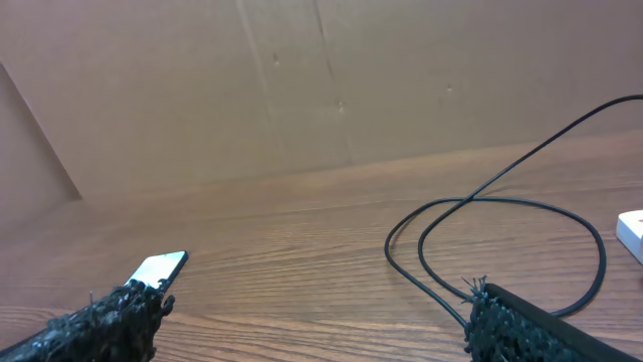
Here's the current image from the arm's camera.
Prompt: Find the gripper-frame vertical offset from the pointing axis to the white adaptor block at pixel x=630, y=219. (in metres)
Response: It's 0.084 m down in the gripper's frame.

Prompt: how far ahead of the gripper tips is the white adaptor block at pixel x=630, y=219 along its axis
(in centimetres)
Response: 18.4 cm ahead.

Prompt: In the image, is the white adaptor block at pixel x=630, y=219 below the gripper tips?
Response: No.

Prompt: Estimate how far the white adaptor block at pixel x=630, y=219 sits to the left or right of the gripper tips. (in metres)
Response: Looks like 0.283 m right.

